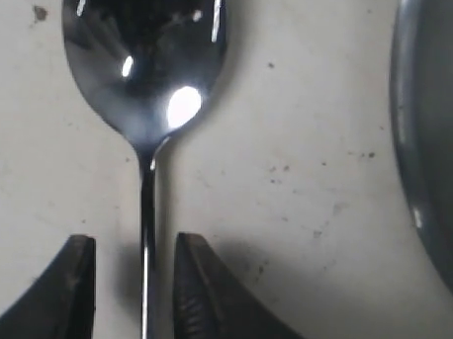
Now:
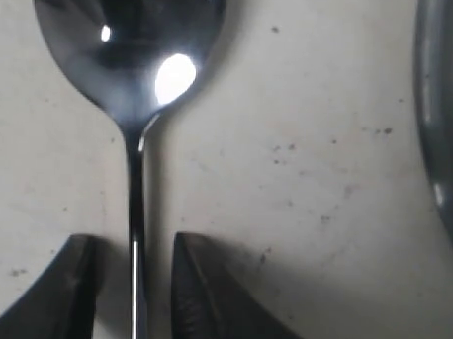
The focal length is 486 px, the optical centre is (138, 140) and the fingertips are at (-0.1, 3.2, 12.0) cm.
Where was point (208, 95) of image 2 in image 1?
[212, 122]
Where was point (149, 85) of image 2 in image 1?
[161, 112]
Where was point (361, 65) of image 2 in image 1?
[346, 97]
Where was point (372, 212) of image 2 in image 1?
[358, 228]
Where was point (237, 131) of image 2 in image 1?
[238, 154]
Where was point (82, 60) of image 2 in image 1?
[104, 92]
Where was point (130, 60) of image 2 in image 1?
[144, 91]
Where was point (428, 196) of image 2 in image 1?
[408, 213]
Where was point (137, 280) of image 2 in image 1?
[147, 287]
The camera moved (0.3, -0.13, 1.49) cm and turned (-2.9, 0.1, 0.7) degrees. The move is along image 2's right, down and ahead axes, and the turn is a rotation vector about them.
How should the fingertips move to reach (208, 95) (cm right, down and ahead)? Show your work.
Same point in image 1: (212, 122)
Lens distortion: small
Without the rotation = (212, 122) rotated by (2.9, -0.1, -0.7) degrees = (211, 96)
Parallax in x = 211 - 208 = 3 px, too small to triangulate
Depth ≈ 11.0 cm
Right of the camera = (x - centre x) * depth / focal length = (208 - 138) * 11.0 / 486 = 1.6 cm
Down from the camera = (y - centre y) * depth / focal length = (95 - 140) * 11.0 / 486 = -1.0 cm
Offset = (right, down, depth) - fingertips = (1.6, -1.0, 11.0) - (-0.1, 3.2, 12.0) = (1.7, -4.2, -1.0) cm
Between the fingers? no
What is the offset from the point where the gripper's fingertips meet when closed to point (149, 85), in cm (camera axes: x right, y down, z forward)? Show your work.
Same point in image 1: (161, 112)
Lens distortion: small
Without the rotation = (161, 112) rotated by (2.9, -0.1, -0.7) degrees = (160, 87)
Parallax in x = 160 - 149 = 11 px
Pixels from centre = 160 - 138 = 22 px
Depth = (focal length * move right - pixels from centre * move ahead) / parallax = (486 * 0.3 - 22 * 1.49) / 11 = (145.8 - 32.78) / 11 = 113.02 / 11 = 10.3 cm
Right of the camera = (x - centre x) * depth / focal length = (149 - 138) * 10.3 / 486 = 0.2 cm
Down from the camera = (y - centre y) * depth / focal length = (85 - 140) * 10.3 / 486 = -1.2 cm
Offset = (right, down, depth) - fingertips = (0.2, -1.2, 10.3) - (-0.1, 3.2, 12.0) = (0.3, -4.4, -1.7) cm
Between the fingers? no
